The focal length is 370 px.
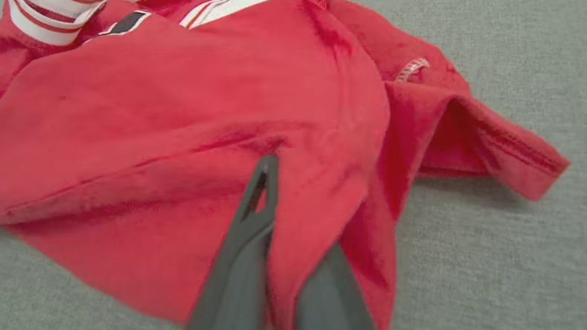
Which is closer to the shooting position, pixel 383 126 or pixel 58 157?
pixel 383 126

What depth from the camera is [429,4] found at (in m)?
0.254

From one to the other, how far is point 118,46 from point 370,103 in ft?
0.490

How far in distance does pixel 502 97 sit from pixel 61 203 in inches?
8.87

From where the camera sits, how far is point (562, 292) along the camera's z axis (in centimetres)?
13.9

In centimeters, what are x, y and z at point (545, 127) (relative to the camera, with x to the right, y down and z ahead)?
(11.9, -1.8, 17.8)

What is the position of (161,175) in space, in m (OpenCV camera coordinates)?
(-0.056, 0.005, 0.153)

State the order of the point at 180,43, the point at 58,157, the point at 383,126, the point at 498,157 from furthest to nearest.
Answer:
1. the point at 180,43
2. the point at 58,157
3. the point at 498,157
4. the point at 383,126

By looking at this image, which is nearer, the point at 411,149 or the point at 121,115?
the point at 411,149

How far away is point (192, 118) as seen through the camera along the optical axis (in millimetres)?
171

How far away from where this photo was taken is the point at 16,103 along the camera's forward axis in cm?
19.8

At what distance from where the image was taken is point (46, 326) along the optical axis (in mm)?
171

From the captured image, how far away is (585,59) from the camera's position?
7.88 inches

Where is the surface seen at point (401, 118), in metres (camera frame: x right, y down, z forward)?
(0.040, -0.017, 0.137)

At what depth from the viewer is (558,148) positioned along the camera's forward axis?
6.72 inches

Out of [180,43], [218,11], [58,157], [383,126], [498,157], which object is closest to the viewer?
[383,126]

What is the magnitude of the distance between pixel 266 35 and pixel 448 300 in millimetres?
170

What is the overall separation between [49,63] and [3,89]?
0.240ft

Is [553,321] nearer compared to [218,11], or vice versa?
[553,321]

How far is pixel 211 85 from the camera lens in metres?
0.180

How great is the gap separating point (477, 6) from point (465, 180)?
0.143 m

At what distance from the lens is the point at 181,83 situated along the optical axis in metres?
0.182

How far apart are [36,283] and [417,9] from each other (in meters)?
0.286
